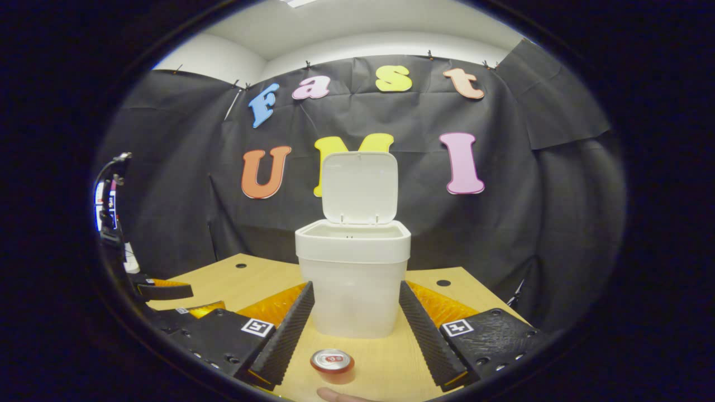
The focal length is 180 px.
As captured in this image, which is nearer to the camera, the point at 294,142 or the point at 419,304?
the point at 419,304

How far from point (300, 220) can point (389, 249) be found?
597mm

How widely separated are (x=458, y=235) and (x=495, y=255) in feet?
0.793

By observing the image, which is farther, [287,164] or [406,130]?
[287,164]

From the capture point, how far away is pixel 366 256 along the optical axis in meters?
0.271

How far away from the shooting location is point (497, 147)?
562 mm

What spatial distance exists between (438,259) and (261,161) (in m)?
1.028

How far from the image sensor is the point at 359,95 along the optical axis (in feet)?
2.441

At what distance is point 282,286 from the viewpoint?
0.558 metres

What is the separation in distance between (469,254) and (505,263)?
228mm

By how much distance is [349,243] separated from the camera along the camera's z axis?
271 millimetres

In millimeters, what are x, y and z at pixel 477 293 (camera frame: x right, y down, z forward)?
(402, 335, 439)

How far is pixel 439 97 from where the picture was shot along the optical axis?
2.114 feet

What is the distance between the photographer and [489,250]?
62.5 cm

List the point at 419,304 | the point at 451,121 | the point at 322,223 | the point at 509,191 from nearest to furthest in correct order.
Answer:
the point at 419,304 → the point at 322,223 → the point at 509,191 → the point at 451,121

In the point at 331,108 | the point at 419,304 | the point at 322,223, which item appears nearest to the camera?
the point at 419,304

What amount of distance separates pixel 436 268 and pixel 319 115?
3.314ft

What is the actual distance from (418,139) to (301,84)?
0.809m

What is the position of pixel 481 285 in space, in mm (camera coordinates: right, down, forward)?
(456, 328, 487)

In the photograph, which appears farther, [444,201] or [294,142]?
[294,142]

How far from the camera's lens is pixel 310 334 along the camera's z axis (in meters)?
0.320

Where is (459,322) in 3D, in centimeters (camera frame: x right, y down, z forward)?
(5.3, 6.9, 6.3)

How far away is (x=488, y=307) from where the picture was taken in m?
0.345
